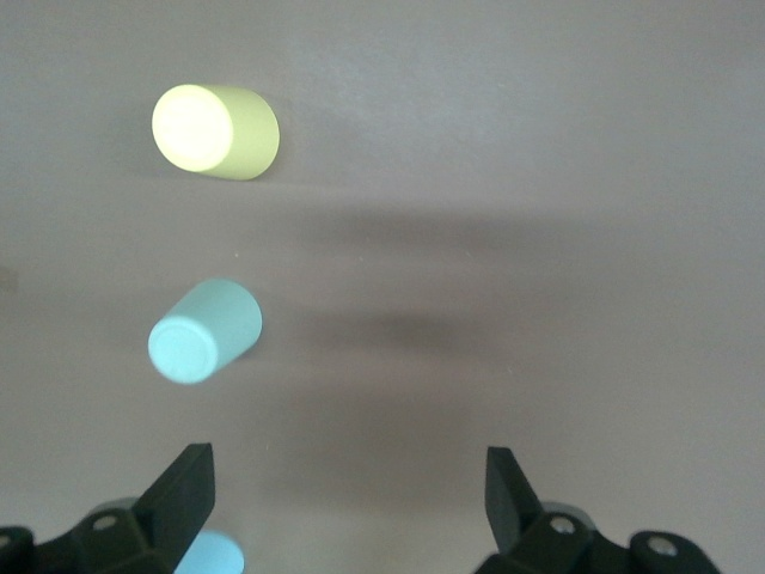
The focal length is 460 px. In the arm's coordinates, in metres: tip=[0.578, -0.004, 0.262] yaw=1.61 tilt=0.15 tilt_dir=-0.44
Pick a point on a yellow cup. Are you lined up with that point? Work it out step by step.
Yellow cup: at (213, 130)
Going straight down, the gripper lands at: (390, 283)
Error right in the picture ≈ -0.114 m
Error up in the picture ≈ 0.127 m
Picture right, in the arm's axes = (cos(yaw), sin(yaw)) = (cos(1.61), sin(1.61)) = (-0.039, 0.999)
Picture up, in the arm's axes = (-sin(yaw), cos(yaw)) = (-0.999, -0.039)
Move = error right * picture right + error up * picture up = -0.114 * (-0.039, 0.999) + 0.127 * (-0.999, -0.039) = (-0.122, -0.119) m
Target = tip + move = (0.578, -0.004) + (-0.122, -0.119) = (0.456, -0.123) m
Length of the move = sqrt((-0.122)^2 + (-0.119)^2) = 0.170 m
Lined up (within 0.02 m)? 0.170 >= 0.02, so no
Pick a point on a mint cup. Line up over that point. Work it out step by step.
Mint cup: at (213, 323)
Going straight down, the gripper lands at: (390, 283)
Error right in the picture ≈ -0.136 m
Error up in the picture ≈ -0.016 m
Picture right, in the arm's axes = (cos(yaw), sin(yaw)) = (cos(1.61), sin(1.61)) = (-0.039, 0.999)
Picture up, in the arm's axes = (-sin(yaw), cos(yaw)) = (-0.999, -0.039)
Move = error right * picture right + error up * picture up = -0.136 * (-0.039, 0.999) + (-0.016) * (-0.999, -0.039) = (0.021, -0.135) m
Target = tip + move = (0.578, -0.004) + (0.021, -0.135) = (0.599, -0.139) m
Length of the move = sqrt(0.021^2 + (-0.135)^2) = 0.137 m
Lined up already (within 0.02 m)? 0.137 >= 0.02, so no
